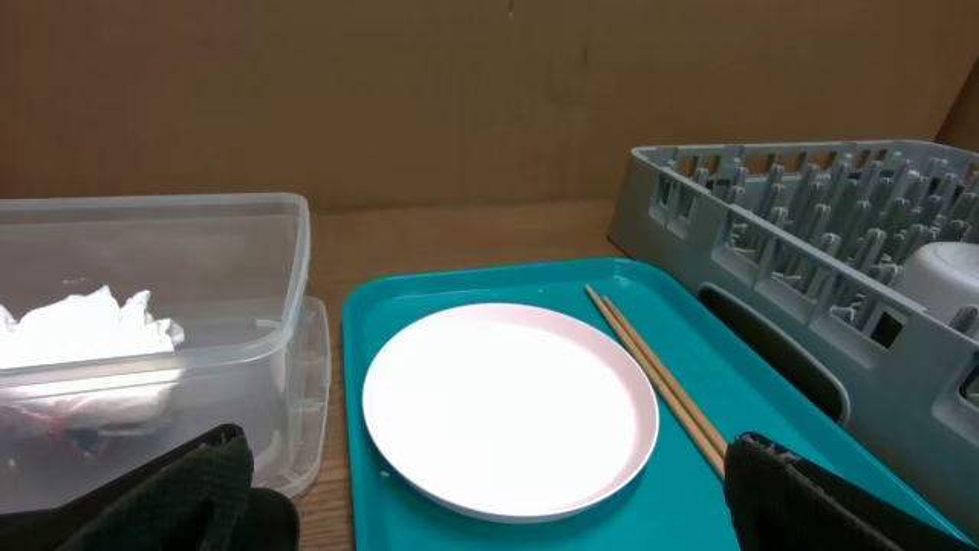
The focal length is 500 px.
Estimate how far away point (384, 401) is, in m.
0.312
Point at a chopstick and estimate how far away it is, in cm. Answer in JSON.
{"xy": [698, 427], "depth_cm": 32.3}
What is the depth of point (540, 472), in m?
0.286
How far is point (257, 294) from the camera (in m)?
0.387
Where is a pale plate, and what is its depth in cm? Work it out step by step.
Pixel: (511, 414)
Edges: (364, 412), (657, 412)
Apparent span = 657 - 364 = 293 px
Physical span: about 18.1 cm
Distance = focal length * physical span / apparent span = 500 * 18.1 / 293 = 30.9 cm
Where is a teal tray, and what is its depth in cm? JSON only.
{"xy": [664, 513], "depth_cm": 27.2}
